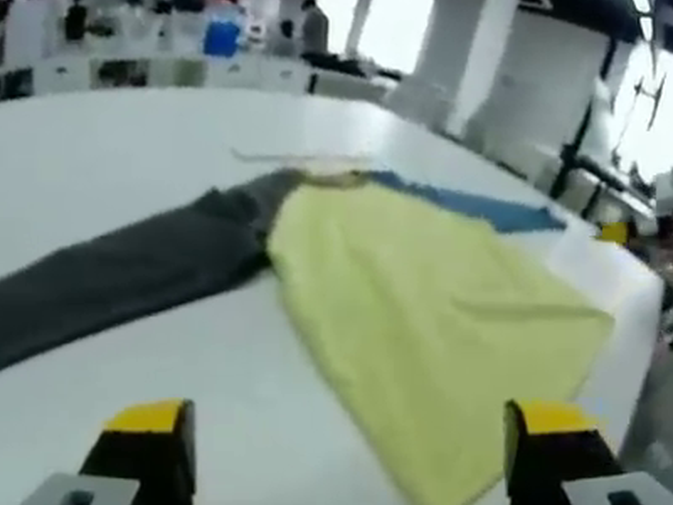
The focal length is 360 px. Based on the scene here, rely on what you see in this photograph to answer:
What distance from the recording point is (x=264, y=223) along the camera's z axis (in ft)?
1.205

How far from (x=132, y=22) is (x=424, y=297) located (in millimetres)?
2326

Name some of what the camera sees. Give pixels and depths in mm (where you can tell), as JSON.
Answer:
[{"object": "garment", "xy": [443, 322], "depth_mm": 295}, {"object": "white table", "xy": [47, 414]}]

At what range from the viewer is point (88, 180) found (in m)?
0.364

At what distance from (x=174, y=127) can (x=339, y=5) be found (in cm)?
643.7

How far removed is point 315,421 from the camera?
195 mm

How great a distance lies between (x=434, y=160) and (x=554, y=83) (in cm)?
447.7

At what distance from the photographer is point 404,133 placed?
3.188 feet

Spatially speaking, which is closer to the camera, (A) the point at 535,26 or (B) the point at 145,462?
(B) the point at 145,462

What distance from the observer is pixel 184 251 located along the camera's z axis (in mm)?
299

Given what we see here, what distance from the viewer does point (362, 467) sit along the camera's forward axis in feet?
0.572

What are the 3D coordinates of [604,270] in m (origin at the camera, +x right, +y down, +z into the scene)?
(0.491, 0.031, 0.521)

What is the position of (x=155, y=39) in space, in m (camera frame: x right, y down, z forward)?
(-1.146, -1.335, 1.747)

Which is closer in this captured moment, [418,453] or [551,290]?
[418,453]

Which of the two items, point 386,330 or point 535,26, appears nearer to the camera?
point 386,330

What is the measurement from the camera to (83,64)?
4.940ft

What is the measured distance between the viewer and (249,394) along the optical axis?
20.0 centimetres

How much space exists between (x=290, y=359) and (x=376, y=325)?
0.077 meters
